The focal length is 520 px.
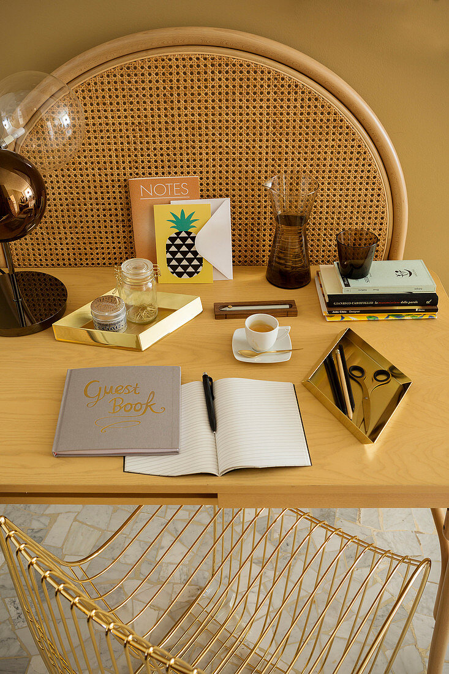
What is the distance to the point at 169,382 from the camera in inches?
36.3

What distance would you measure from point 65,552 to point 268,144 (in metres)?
1.22

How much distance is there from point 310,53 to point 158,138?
14.6 inches

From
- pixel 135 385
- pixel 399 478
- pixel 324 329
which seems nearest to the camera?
pixel 399 478

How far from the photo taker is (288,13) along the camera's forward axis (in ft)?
3.55

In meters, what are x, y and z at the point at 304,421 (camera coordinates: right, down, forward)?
(0.13, 0.14, 0.87)

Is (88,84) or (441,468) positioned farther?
(88,84)

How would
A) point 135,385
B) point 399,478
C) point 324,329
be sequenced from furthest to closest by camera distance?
point 324,329
point 135,385
point 399,478

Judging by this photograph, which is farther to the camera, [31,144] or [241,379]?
[31,144]

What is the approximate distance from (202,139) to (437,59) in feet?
1.74

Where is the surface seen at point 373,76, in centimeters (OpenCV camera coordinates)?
(33, -57, 115)

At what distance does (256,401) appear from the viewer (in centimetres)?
90

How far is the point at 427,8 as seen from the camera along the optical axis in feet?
3.52

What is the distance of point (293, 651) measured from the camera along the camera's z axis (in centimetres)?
128

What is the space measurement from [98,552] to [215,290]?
0.60 metres

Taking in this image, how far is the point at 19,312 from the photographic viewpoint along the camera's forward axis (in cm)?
109

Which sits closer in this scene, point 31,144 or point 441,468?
point 441,468

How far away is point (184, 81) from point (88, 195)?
13.1 inches

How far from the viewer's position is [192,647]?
1.25 meters

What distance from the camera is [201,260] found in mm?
1214

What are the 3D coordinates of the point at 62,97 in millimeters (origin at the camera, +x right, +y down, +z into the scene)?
(-326, -484, 1059)

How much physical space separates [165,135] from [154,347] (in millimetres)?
482

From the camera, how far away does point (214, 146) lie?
117cm
